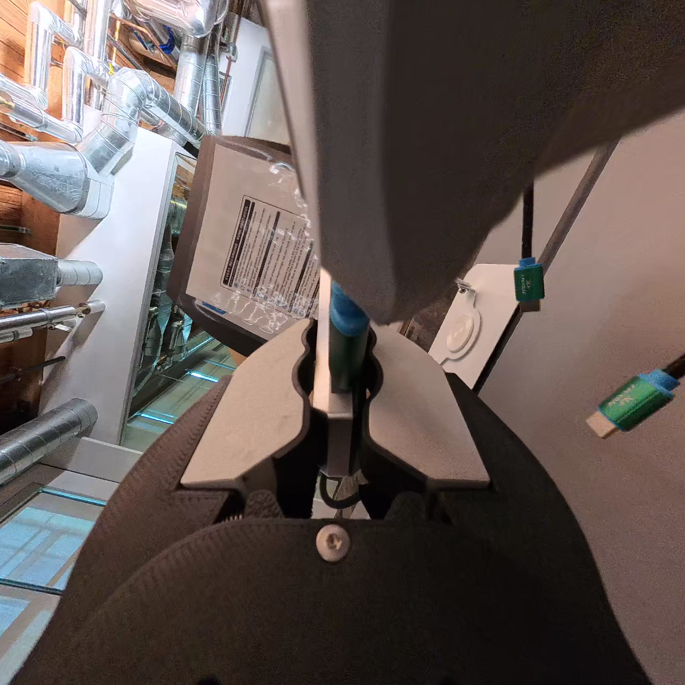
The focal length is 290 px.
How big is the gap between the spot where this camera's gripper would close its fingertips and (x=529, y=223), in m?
0.183

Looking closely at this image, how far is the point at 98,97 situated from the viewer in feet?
7.649

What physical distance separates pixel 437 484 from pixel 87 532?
12.208ft

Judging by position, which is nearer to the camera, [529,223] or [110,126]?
[529,223]

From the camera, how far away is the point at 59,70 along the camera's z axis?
6.986 ft

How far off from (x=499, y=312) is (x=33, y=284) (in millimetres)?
2761

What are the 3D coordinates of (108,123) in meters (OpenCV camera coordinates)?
(-1.655, -1.552, 2.034)

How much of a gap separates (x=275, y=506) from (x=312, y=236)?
358mm

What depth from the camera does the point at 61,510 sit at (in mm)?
2606

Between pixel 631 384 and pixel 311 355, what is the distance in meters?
0.161

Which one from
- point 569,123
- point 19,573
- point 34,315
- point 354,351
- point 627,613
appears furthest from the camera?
point 19,573

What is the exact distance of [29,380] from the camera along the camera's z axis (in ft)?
9.015

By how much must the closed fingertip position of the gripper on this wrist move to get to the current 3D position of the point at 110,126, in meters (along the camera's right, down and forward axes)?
(-1.647, -1.531, 1.899)

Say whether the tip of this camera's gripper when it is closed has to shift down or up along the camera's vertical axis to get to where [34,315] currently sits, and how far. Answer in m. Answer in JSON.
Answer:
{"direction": "up", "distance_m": 0.178}

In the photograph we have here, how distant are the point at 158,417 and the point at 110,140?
340.9cm

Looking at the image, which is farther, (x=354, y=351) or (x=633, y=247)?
(x=633, y=247)

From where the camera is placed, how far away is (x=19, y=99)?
157.1 centimetres

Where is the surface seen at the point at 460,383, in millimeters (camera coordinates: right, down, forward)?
(38, 13, 92)

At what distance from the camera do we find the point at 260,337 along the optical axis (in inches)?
16.31

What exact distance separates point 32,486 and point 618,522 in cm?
406.3

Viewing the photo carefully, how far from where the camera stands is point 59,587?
2.139 metres

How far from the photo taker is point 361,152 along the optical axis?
0.095ft

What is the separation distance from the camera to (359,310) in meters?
0.069

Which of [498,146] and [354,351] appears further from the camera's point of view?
[354,351]

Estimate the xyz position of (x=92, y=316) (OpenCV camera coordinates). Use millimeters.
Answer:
(-2276, -235, 2614)

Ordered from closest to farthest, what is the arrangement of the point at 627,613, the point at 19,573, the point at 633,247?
the point at 627,613 → the point at 633,247 → the point at 19,573

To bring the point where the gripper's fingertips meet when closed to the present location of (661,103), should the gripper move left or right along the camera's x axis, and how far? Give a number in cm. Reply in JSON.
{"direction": "right", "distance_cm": 3.1}
